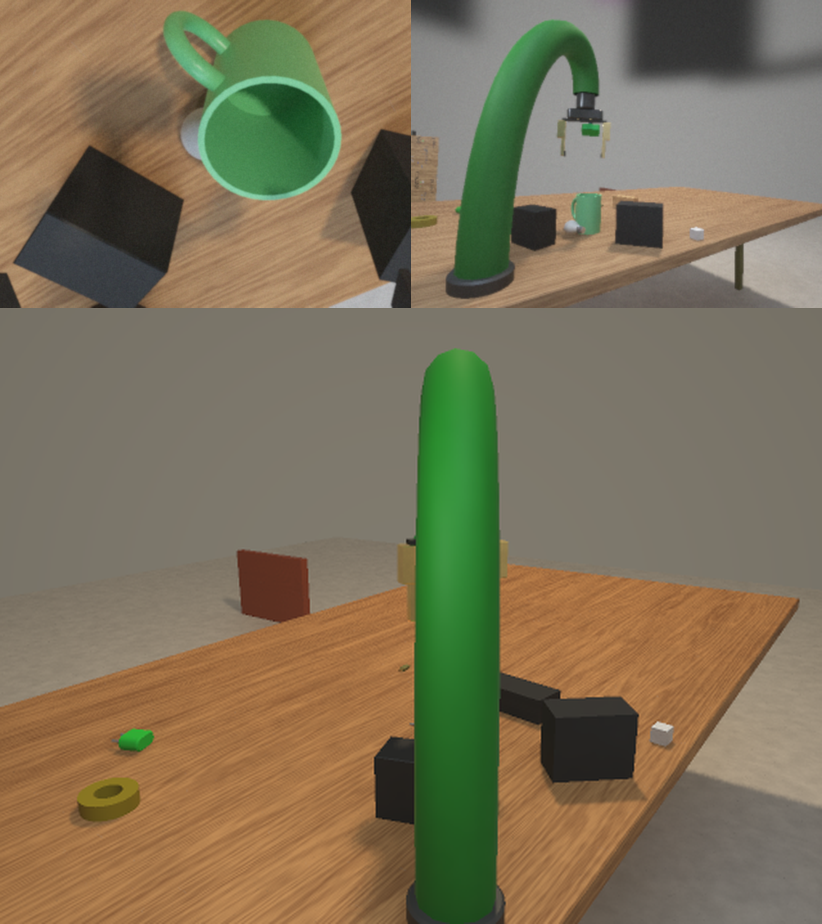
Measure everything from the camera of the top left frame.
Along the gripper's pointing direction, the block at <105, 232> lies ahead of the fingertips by 5.0 in.
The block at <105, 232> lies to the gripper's left.
